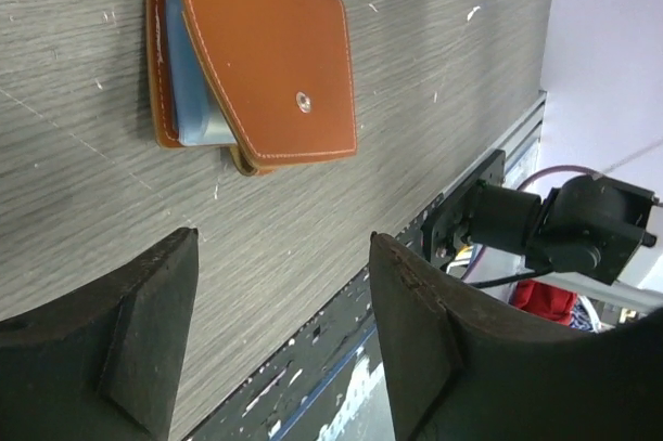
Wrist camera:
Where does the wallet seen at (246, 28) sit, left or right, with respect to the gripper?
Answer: I'm going with left.
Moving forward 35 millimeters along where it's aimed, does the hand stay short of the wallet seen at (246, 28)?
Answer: Yes
